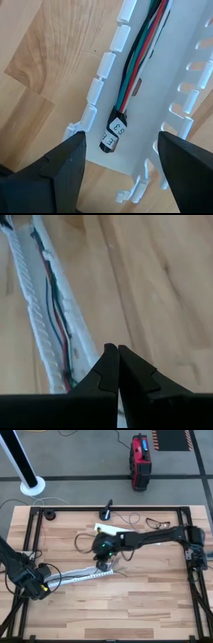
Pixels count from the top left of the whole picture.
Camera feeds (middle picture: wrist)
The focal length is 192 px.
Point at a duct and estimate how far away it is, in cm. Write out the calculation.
Location: (34, 327)
Edge pixels: (27, 306), (71, 292)
Span in the image = √((71 − 27)² + (306 − 292)²) = 46 px
Actual span ≈ 7.1 cm
Depth = focal length × actual span / span in the image = 192 × 7.1 / 46 = 29.6 cm
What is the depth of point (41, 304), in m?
0.281
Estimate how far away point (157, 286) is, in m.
0.243
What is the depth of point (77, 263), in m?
0.289
